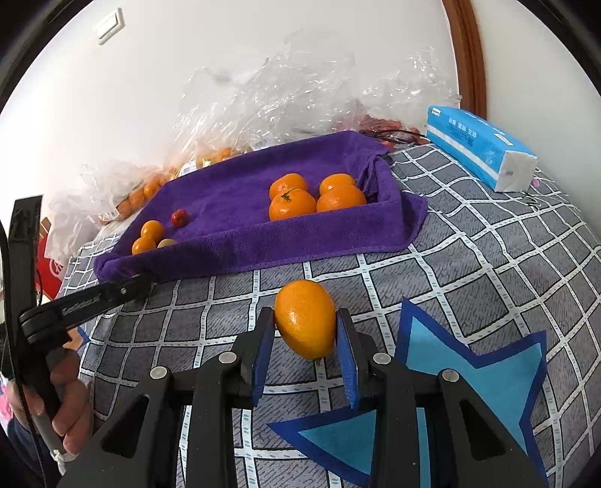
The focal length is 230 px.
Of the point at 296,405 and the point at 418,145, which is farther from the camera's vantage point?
the point at 418,145

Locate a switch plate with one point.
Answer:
[110, 26]

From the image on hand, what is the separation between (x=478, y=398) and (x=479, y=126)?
0.29 meters

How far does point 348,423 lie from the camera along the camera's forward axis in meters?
0.09

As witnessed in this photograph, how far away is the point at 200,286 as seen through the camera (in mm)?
192

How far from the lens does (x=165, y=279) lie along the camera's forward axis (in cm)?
20.3

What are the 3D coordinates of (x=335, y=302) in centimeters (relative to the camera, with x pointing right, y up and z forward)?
(2.0, -3.1, 15.0)

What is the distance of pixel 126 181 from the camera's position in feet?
1.15

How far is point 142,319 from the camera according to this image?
17.6 cm

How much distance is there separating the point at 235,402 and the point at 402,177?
26.7 centimetres

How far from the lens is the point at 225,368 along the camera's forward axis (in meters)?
0.07

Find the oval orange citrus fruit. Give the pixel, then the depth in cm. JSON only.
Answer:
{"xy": [305, 319], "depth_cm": 10.4}

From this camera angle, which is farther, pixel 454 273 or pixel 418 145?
pixel 418 145

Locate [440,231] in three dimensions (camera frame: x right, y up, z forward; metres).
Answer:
(0.110, 0.020, 0.165)

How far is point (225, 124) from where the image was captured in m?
0.37

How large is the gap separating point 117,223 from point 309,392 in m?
0.53

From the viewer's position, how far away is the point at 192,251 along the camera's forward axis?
7.21 inches

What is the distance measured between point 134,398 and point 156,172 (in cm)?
53.7

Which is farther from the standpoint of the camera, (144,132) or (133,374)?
(144,132)
